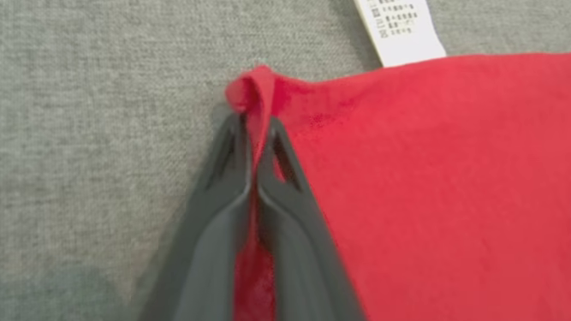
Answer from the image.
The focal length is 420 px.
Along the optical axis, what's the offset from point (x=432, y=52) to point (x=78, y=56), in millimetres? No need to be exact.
Roughly -42 mm.
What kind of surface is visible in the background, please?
A grey woven fabric surface.
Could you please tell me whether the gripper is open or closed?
The gripper is closed, with its jaws nearly together.
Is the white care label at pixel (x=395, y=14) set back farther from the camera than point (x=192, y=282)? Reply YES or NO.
YES
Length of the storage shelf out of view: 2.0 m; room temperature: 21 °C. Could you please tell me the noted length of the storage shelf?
2.0 m
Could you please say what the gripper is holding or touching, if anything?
The edge of a red cloth.
